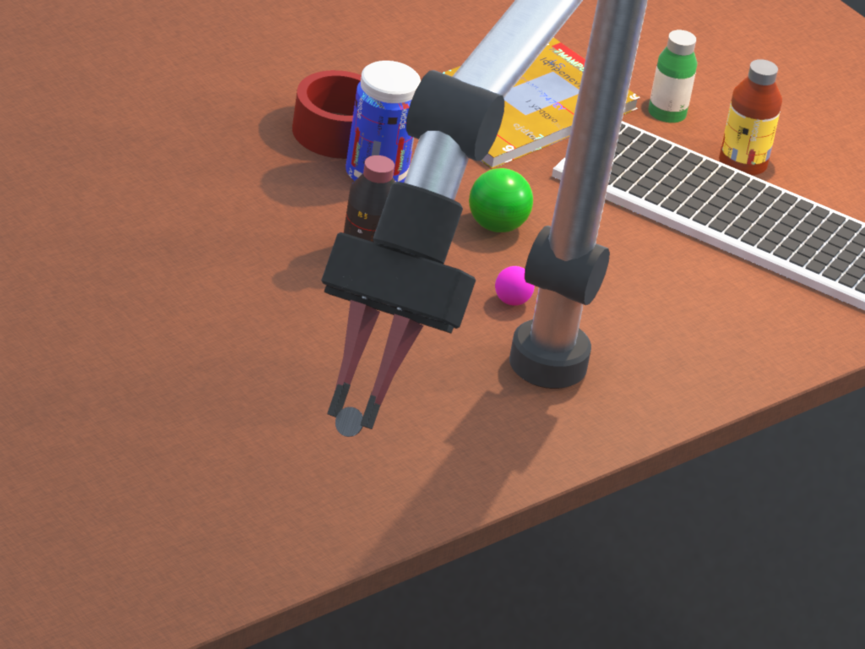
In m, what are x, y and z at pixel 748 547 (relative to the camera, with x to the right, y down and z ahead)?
(0.396, 0.279, 4.738)

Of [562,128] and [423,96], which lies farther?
[562,128]

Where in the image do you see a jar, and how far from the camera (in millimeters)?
[382,117], 3908 millimeters

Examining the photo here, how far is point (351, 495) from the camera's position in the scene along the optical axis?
3.560 metres

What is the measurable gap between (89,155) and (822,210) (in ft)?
2.552

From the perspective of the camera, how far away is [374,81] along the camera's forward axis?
390.4 centimetres

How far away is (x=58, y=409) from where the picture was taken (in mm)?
3605

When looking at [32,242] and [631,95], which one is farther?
[631,95]

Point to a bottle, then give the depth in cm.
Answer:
(752, 120), 404.1 cm

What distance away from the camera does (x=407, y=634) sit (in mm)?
4521

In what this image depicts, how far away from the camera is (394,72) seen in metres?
3.923

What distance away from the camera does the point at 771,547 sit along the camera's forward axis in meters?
4.744

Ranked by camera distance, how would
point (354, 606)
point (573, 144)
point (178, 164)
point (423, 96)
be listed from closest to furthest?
point (423, 96) → point (573, 144) → point (178, 164) → point (354, 606)

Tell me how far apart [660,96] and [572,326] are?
503 millimetres

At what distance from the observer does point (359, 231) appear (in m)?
3.830

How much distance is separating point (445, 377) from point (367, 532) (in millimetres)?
261

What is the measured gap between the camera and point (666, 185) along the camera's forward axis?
4019 millimetres

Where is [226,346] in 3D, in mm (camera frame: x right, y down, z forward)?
(-202, 21, 3719)

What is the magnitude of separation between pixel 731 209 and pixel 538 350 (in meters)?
0.377
